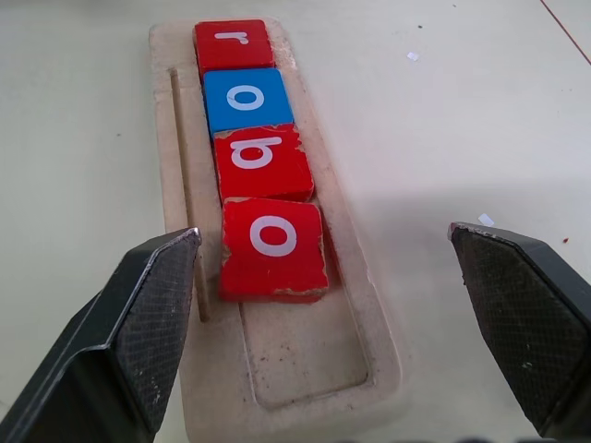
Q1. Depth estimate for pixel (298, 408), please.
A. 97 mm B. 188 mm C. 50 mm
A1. A. 97 mm

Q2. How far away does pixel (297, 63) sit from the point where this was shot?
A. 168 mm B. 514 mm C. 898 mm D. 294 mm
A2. A. 168 mm

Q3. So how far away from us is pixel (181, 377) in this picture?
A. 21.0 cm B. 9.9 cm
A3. B. 9.9 cm

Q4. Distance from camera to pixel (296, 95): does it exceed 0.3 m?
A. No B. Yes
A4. A. No

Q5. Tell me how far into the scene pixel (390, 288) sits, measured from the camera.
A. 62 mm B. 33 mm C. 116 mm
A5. C. 116 mm

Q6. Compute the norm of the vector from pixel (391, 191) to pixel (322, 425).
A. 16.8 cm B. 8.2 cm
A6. B. 8.2 cm

